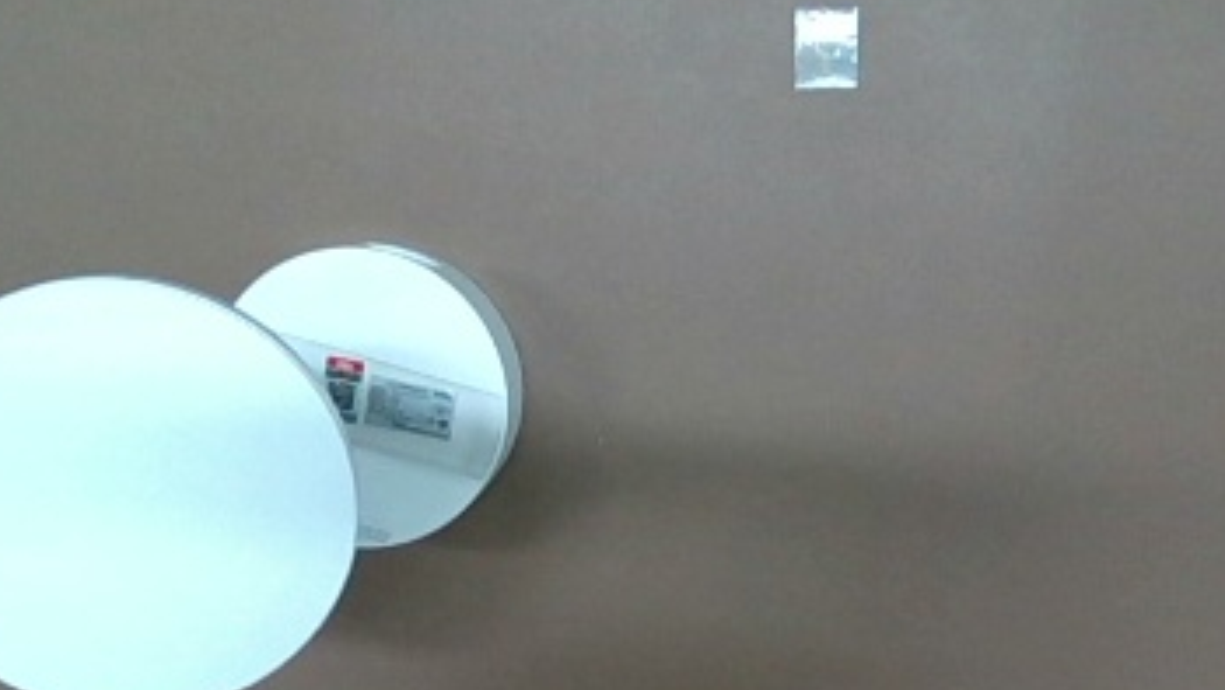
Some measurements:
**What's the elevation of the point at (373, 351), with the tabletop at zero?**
0.029 m

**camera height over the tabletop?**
0.549 m

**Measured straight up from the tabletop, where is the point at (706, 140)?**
0.000 m

